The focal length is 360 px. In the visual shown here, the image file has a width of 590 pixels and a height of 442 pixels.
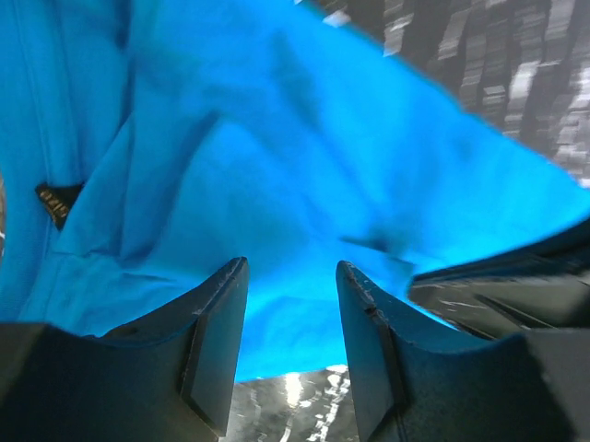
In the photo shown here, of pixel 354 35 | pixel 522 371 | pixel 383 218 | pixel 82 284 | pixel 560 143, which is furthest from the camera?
pixel 560 143

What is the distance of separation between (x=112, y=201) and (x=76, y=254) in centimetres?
2.4

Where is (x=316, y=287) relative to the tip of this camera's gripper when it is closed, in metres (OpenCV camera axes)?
(0.013, 0.017, 0.056)

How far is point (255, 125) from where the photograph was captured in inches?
6.46

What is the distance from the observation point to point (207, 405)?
0.090 metres

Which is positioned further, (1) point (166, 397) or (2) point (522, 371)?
(1) point (166, 397)

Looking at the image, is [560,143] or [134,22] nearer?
[134,22]

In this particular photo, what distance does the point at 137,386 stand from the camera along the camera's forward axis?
0.172 ft

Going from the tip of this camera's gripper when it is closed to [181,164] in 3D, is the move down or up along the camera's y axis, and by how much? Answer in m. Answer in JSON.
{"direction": "up", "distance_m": 0.044}

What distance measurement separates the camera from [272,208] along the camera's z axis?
7.01 inches

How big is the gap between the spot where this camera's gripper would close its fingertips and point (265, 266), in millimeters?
35

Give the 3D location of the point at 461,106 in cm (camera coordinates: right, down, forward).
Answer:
(11.4, -8.2, 24.6)

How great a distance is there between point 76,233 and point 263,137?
87 millimetres

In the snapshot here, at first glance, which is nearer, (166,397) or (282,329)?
(166,397)

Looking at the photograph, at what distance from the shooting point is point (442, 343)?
0.224ft

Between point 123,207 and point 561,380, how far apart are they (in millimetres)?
147

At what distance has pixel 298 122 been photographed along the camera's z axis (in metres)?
0.175

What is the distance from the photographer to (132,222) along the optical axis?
0.480ft

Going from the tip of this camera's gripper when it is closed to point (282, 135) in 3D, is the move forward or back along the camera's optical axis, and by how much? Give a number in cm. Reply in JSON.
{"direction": "forward", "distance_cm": 2.4}

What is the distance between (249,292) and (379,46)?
14.7 cm

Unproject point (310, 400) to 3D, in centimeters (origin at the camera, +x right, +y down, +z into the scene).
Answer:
(1.0, 12.8, 26.0)

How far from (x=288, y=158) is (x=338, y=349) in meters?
0.130

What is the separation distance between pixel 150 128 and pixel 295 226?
0.084 m

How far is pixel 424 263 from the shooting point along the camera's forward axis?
26.5cm

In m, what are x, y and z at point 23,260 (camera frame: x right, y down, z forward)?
(-0.100, 0.013, 0.130)

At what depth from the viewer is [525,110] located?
0.296 metres

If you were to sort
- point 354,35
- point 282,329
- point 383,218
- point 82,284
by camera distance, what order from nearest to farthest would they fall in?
point 82,284 → point 354,35 → point 282,329 → point 383,218
